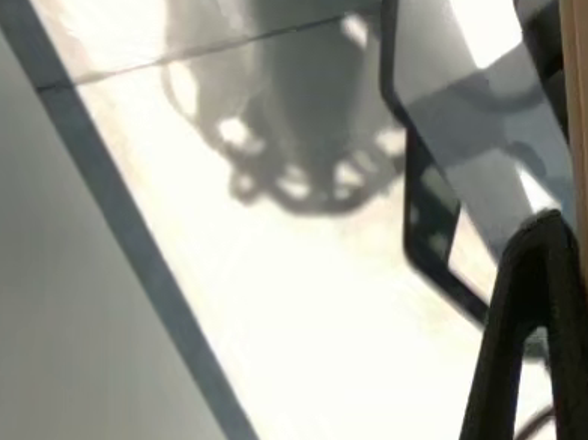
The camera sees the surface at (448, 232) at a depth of 26 inches.
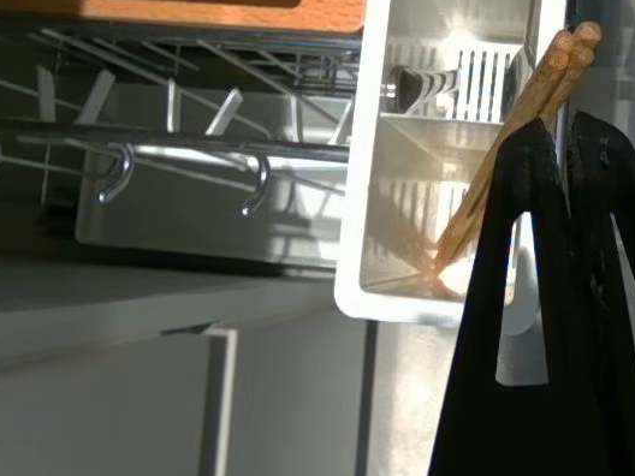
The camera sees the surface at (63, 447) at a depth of 15 inches.
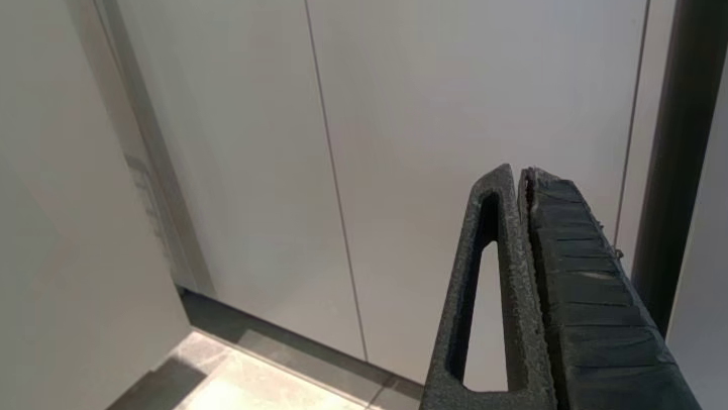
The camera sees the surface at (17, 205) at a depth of 29 inches.
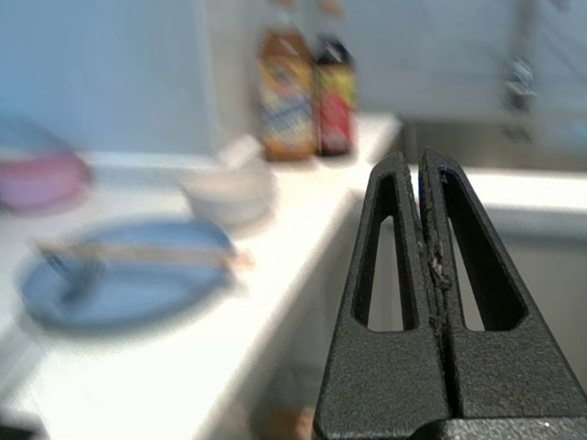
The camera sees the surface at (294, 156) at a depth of 33 inches.
